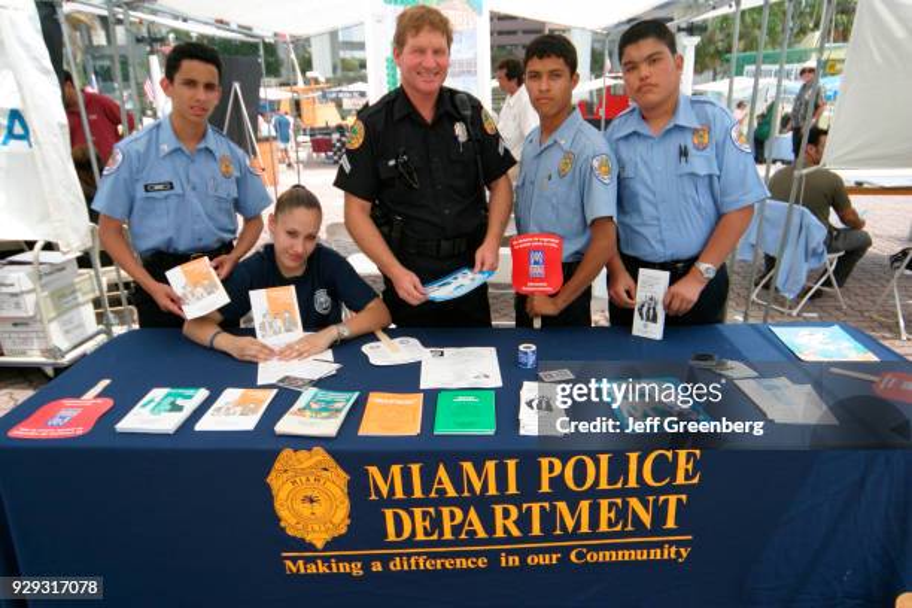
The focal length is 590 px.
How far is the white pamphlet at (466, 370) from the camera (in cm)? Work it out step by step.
Edges: (420, 369), (500, 368)
True size ~ 24.5 cm
Size in the image = sqrt((500 - 420)**2 + (369 - 368)**2) = 80 px
Depth = focal length * true size / size in the image = 590 * 24.5 / 80 = 180.7 cm
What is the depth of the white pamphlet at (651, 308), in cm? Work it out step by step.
Edges: (654, 268), (646, 338)
True size ~ 23.4 cm
Size in the image = sqrt((654 - 646)**2 + (338 - 268)**2) = 70 px
Depth = focal length * true size / size in the image = 590 * 23.4 / 70 = 197.2 cm
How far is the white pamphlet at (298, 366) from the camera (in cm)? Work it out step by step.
Edges: (256, 378), (340, 364)
True size ~ 26.4 cm
Size in the image = sqrt((340 - 256)**2 + (378 - 364)**2) = 85 px
Depth = focal length * true size / size in the image = 590 * 26.4 / 85 = 183.2 cm
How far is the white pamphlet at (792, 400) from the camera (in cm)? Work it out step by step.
Edges: (734, 381), (837, 422)
True size ~ 29.5 cm
Size in the image = sqrt((837 - 734)**2 + (422 - 381)**2) = 111 px
Depth = focal length * true size / size in the image = 590 * 29.5 / 111 = 156.8 cm
